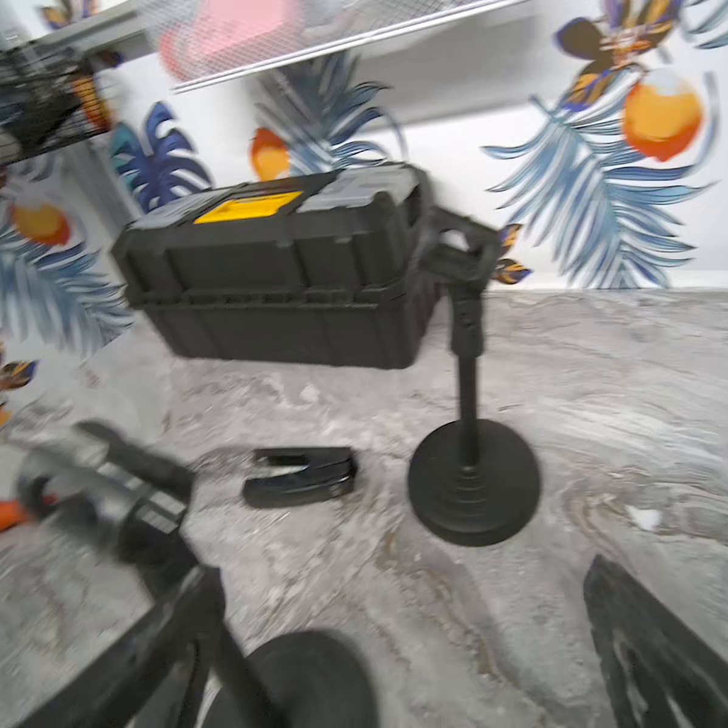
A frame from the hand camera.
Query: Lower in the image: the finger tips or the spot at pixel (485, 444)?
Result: the finger tips
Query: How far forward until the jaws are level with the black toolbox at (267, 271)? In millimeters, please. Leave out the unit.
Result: 391
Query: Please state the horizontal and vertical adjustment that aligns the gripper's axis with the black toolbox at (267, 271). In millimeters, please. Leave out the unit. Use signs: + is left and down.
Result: 165, 38
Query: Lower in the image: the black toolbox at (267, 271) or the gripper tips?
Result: the gripper tips
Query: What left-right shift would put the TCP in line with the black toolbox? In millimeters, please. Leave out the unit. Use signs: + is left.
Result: 165
